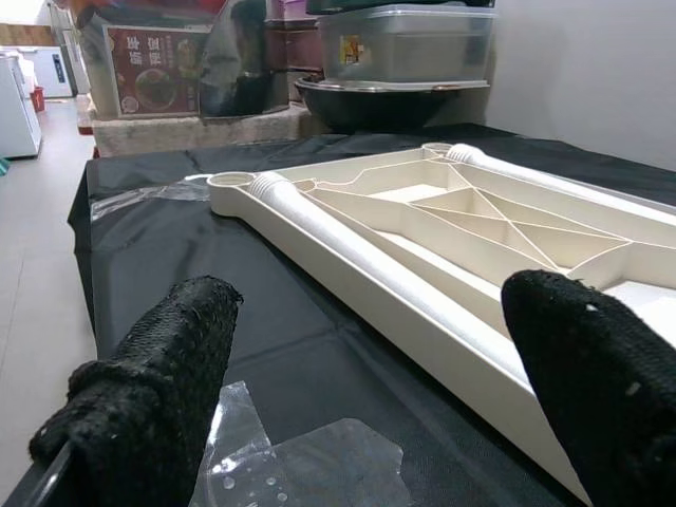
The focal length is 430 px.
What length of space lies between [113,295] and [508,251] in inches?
11.96

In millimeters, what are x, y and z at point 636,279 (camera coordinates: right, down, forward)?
(246, 25, 359)

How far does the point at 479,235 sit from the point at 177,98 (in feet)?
2.91

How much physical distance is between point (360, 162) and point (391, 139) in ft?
0.83

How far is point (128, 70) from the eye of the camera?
3.128 feet

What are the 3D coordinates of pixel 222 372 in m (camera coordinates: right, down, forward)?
(-0.026, 0.026, 0.091)

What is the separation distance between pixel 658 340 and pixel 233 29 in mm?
1148

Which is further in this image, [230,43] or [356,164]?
[230,43]

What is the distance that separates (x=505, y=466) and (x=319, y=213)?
23.3cm

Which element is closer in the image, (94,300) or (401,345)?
(401,345)

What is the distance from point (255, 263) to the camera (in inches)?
14.98

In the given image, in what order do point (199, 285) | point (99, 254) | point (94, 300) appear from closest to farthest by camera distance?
point (199, 285)
point (94, 300)
point (99, 254)

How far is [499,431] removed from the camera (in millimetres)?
224

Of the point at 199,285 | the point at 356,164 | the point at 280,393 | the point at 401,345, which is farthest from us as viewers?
the point at 356,164

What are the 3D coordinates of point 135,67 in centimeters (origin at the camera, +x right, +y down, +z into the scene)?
(-46.3, -40.9, 95.6)

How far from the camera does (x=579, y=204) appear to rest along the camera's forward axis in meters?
0.45

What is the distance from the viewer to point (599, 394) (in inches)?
2.67

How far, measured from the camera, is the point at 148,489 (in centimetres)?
6.1

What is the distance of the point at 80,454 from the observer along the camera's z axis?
5.3 cm

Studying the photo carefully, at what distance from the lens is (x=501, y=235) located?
374 mm

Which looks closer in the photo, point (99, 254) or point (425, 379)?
point (425, 379)

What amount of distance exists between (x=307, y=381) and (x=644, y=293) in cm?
28.2

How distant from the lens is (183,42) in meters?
0.98
